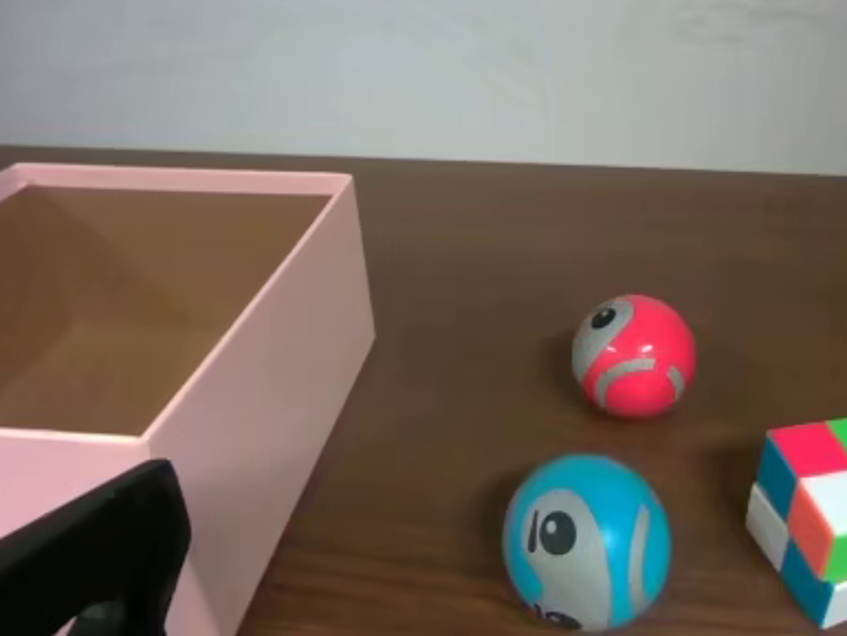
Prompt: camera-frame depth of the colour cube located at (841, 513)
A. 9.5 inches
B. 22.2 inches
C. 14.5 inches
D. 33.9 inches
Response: A. 9.5 inches

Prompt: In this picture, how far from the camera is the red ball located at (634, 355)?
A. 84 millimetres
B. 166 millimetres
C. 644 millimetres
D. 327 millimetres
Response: D. 327 millimetres

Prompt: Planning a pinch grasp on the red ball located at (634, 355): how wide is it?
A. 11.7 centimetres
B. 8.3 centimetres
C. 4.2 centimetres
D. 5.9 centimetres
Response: D. 5.9 centimetres

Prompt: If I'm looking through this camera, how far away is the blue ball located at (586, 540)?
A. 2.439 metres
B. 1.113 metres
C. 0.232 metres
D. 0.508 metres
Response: C. 0.232 metres

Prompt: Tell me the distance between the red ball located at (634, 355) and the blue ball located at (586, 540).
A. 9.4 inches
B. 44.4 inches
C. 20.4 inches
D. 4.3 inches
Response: D. 4.3 inches

